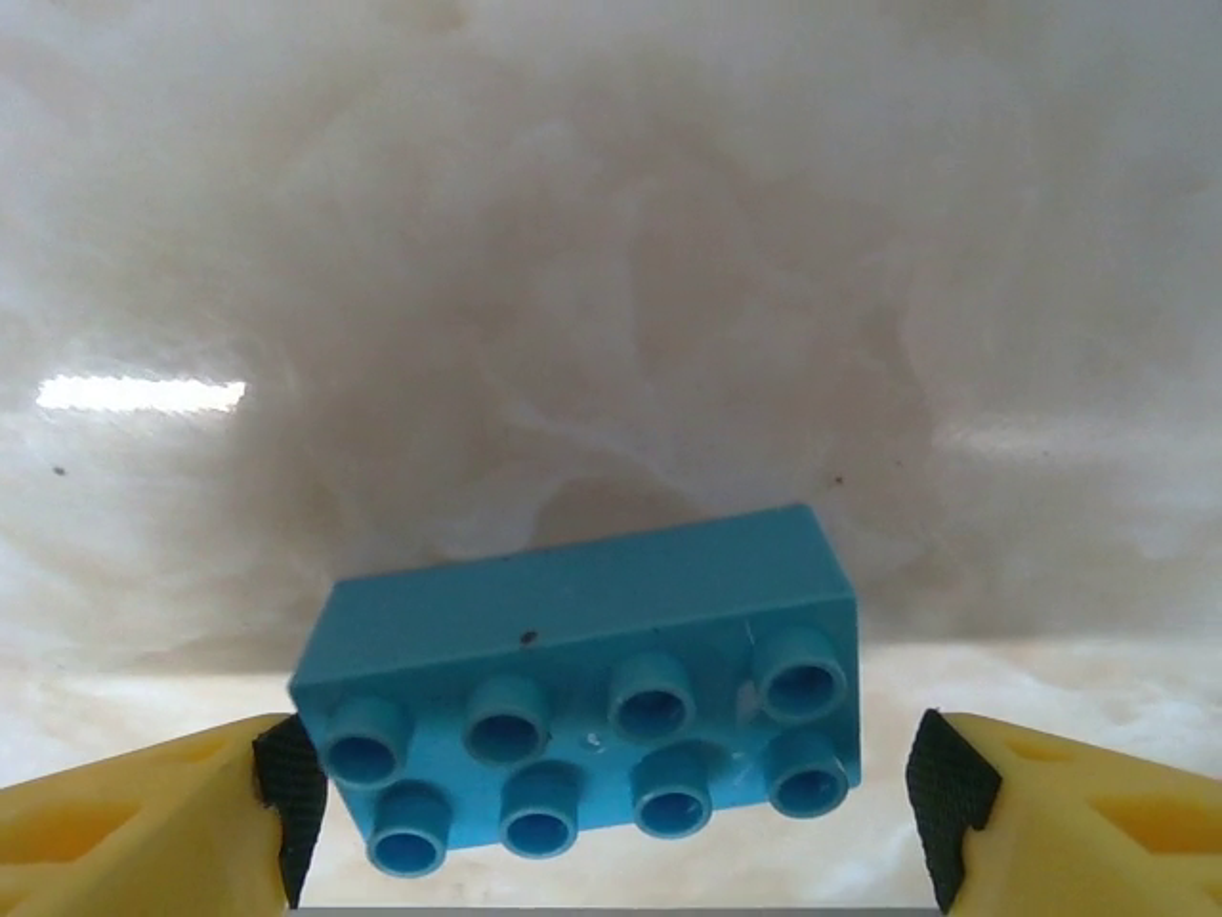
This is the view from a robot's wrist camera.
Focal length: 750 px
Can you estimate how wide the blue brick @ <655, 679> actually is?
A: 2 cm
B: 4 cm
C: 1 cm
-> B
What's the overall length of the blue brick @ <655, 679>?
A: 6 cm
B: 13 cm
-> A
